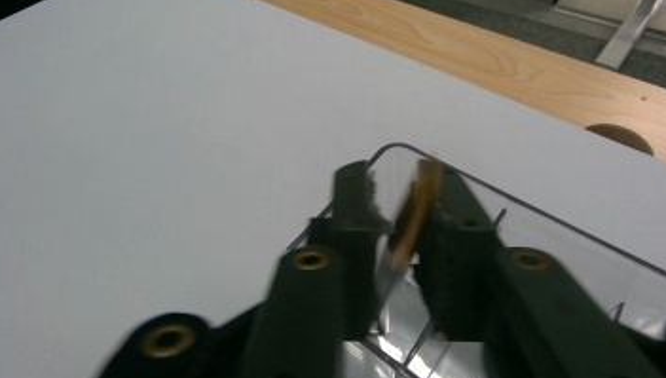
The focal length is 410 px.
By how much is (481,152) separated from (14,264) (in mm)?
288

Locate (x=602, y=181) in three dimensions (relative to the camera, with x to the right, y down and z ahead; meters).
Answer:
(0.159, -0.004, 0.234)

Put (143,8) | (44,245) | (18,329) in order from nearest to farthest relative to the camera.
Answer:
(18,329)
(44,245)
(143,8)

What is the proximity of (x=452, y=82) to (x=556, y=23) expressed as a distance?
1.308 meters

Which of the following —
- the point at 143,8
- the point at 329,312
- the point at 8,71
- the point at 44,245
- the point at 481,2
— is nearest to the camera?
the point at 329,312

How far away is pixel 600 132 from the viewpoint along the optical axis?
0.281 meters

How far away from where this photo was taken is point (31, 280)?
9.51 inches

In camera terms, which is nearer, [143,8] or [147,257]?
[147,257]

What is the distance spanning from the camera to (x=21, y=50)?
1.272 feet

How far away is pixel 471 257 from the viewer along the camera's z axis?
77 mm

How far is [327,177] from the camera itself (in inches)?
10.25

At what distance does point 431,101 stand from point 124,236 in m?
0.218

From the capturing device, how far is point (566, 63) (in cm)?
32.8

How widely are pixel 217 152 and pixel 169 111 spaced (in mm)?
65

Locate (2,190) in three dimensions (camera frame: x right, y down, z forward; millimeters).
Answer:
(-221, 1, 286)

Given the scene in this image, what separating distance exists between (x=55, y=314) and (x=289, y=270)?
0.216m

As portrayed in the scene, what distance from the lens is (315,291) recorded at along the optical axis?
6.6 centimetres

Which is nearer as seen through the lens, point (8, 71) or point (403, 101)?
point (403, 101)

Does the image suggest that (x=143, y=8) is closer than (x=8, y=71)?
No

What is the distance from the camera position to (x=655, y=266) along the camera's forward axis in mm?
202

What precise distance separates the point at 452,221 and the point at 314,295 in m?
0.031

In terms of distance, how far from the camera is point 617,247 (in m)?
0.210

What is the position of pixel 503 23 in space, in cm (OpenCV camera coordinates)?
(58.0, -56.1, 135.4)
